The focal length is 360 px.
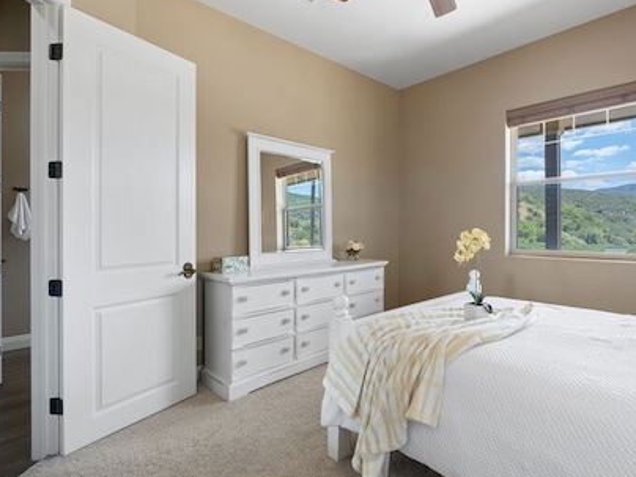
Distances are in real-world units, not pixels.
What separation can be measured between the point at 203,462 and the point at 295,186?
7.44 feet

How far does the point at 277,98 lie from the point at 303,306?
194 cm

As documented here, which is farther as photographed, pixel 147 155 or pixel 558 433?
pixel 147 155

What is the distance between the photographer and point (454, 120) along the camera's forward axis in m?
3.80

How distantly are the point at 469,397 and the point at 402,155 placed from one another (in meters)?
3.59

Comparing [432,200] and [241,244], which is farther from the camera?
[432,200]

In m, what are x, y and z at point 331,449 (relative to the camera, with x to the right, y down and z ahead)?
(0.10, 1.10, 1.99)

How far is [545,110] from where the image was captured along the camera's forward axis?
3.00 metres

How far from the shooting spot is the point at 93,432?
7.79 ft

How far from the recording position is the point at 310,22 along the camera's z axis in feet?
10.4

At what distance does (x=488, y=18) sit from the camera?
278 centimetres

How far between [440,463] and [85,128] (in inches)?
97.1

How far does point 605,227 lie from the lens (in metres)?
2.76

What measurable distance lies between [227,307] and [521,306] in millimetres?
2048

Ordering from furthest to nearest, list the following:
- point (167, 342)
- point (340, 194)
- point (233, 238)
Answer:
1. point (340, 194)
2. point (233, 238)
3. point (167, 342)

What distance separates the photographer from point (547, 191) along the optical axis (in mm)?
3138

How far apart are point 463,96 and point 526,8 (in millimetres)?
1144

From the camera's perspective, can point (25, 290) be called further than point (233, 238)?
Yes

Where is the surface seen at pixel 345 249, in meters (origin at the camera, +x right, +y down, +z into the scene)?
(0.34, 0.11, 3.91)

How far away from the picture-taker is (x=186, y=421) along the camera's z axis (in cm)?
254

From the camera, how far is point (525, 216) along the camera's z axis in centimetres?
331

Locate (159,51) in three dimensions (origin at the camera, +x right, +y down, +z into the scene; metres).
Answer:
(-1.00, -1.26, 2.61)

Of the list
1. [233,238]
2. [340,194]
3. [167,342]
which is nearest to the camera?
[167,342]
